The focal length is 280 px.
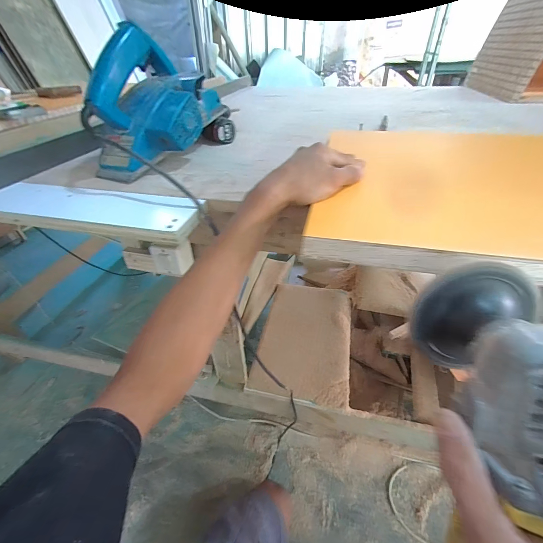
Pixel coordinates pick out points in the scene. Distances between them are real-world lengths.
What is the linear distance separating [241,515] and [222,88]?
1.398 meters

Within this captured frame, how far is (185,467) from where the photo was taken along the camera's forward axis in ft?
2.694

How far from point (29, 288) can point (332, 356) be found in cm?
124.5

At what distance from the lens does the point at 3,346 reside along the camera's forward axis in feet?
3.516

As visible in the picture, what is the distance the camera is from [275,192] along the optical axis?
303 millimetres

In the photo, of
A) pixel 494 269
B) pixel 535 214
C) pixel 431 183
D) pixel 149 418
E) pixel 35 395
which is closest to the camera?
pixel 494 269

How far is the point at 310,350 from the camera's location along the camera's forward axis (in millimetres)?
880

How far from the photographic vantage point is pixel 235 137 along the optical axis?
0.589m

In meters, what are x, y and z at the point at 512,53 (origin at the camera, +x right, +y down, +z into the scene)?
(0.773, -0.699, 0.903)

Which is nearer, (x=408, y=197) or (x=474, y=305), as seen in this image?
(x=474, y=305)

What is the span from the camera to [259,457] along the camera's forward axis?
0.825m

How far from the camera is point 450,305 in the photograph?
20.6 centimetres

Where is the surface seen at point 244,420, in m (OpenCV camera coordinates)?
(-0.090, 0.490, 0.931)

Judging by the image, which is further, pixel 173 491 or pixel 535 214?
pixel 173 491

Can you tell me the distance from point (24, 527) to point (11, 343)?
4.187 ft

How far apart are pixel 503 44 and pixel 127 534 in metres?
1.837

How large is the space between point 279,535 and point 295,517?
6.60 inches

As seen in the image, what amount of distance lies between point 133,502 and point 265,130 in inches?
37.90

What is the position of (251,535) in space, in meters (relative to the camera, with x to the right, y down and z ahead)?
(-0.040, 0.523, 0.559)

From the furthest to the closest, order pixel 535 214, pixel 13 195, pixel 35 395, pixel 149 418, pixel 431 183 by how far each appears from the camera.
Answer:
pixel 35 395, pixel 431 183, pixel 535 214, pixel 13 195, pixel 149 418

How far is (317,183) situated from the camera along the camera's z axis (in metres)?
0.311

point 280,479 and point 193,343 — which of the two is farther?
point 280,479

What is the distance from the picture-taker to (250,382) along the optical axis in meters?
0.817
